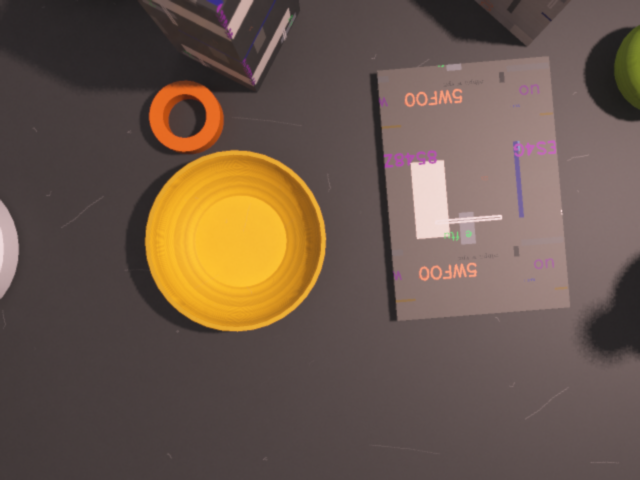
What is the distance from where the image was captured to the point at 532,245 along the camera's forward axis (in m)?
0.585

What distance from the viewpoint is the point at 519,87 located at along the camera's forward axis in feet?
1.925

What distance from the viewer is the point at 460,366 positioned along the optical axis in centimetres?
59.6

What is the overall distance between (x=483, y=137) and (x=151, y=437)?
0.332m

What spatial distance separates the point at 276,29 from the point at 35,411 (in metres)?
0.333

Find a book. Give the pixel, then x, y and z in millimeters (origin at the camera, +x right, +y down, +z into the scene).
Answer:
[473,188], at (112, -38, 587)

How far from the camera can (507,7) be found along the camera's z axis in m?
0.565

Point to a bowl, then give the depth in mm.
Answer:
(235,240), 596 mm

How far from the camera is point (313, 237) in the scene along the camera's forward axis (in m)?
0.576

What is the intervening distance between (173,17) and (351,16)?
17.3cm

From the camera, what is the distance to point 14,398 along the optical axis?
60.2 centimetres

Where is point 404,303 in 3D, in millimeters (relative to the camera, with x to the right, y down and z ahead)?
(62, 46, 586)

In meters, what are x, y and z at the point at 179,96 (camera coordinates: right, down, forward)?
(-0.103, -0.105, 0.589)

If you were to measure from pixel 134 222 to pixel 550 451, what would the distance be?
13.91 inches

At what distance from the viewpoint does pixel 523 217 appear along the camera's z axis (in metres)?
0.586

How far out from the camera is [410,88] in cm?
58.8
